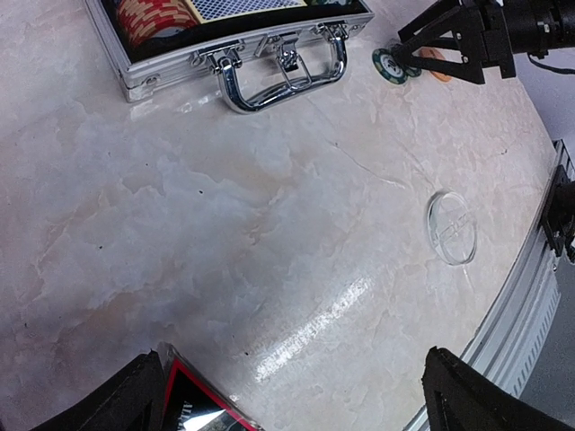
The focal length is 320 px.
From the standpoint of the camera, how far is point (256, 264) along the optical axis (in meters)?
0.172

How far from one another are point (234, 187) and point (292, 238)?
0.147 ft

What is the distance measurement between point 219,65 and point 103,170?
8.5 cm

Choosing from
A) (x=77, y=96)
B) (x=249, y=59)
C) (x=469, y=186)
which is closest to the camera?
(x=77, y=96)

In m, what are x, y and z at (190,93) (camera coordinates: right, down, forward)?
(-0.060, -0.075, 0.179)

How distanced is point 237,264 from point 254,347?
0.046 meters

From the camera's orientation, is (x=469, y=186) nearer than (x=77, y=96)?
No

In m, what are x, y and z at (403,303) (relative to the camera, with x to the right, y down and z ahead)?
(0.081, 0.062, 0.207)

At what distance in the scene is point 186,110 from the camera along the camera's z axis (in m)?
0.175

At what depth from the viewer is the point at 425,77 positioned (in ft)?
0.934

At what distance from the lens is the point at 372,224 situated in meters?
0.210

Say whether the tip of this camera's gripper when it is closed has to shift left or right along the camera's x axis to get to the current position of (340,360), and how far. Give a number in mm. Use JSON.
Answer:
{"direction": "right", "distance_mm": 31}

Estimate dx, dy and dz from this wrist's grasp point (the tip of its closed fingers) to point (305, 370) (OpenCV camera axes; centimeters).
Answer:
(0.8, 3.8, 7.4)

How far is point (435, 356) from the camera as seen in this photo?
0.086 m

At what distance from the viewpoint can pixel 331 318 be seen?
0.599ft

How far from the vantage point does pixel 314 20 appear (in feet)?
0.630

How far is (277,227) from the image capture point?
7.17 inches

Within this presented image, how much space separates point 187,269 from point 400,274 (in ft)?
0.466

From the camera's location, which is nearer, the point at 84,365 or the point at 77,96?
the point at 84,365

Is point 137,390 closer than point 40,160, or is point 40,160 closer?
point 137,390

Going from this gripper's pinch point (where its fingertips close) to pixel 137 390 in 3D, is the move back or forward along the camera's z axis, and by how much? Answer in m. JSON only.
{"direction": "back", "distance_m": 0.018}

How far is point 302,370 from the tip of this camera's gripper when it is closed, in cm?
8.3

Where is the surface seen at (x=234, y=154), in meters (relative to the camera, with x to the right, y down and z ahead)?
(-0.032, -0.036, 0.181)

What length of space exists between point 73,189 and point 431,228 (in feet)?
0.805

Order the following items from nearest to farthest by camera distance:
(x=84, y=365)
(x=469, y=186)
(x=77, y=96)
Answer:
1. (x=84, y=365)
2. (x=77, y=96)
3. (x=469, y=186)

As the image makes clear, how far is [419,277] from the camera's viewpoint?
0.218 metres

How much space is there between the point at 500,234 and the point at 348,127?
0.672 ft
